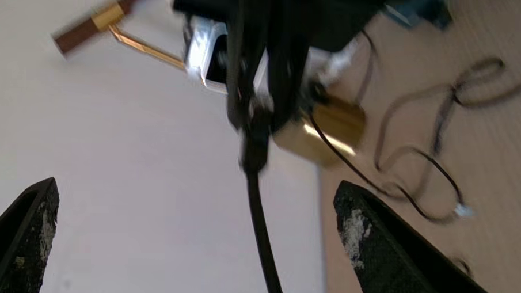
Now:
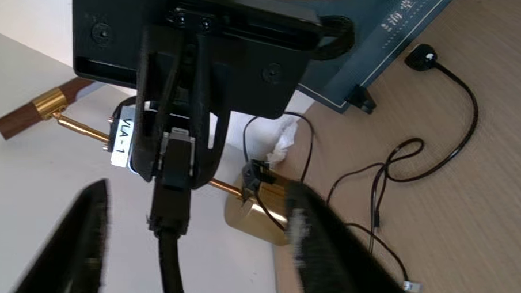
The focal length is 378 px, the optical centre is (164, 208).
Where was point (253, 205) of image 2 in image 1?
[305, 125]
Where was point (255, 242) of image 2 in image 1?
[301, 163]
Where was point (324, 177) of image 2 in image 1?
[382, 98]
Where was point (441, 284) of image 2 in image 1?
[497, 209]
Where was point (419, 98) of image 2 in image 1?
[508, 13]
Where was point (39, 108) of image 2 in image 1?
[96, 20]
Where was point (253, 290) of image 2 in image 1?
[298, 210]
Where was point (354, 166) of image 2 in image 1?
[417, 88]
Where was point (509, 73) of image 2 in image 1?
out of view
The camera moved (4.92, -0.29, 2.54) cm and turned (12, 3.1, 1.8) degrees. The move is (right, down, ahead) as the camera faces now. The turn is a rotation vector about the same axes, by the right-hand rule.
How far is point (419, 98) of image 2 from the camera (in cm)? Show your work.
Same point in image 1: (508, 13)
Lens distortion: small
With the camera's turn undone = (508, 13) rotated by (-12, -3.1, -1.8) degrees = (443, 102)
Parallax in x = 443 - 419 = 24 px
Pixels from centre = 443 - 164 = 279 px
Depth = (focal length * move right - pixels from centre * move ahead) / parallax = (378 * 4.92 - 279 * 2.54) / 24 = (1859.76 - 708.66) / 24 = 1151.1 / 24 = 48.0 cm
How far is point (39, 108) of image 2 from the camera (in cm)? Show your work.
Same point in image 1: (96, 20)
Lens distortion: small
With the camera's turn undone = (96, 20) rotated by (-12, -3.1, -1.8) degrees = (76, 111)
Parallax in x = 76 - 39 = 37 px
Pixels from centre = 76 - 164 = -88 px
Depth = (focal length * move right - pixels from centre * move ahead) / parallax = (378 * 4.92 - (-88) * 2.54) / 37 = (1859.76 - (-223.52)) / 37 = 2083.28 / 37 = 56.3 cm
